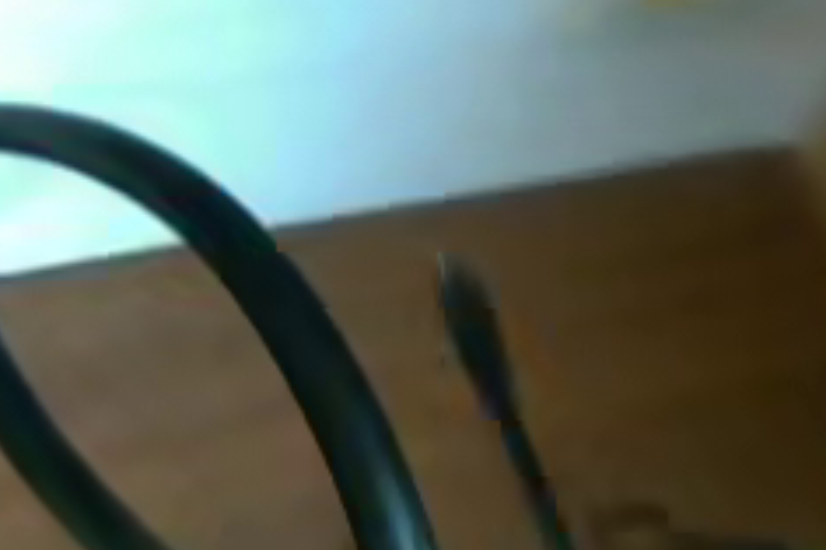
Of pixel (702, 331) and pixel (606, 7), pixel (606, 7) is higher.
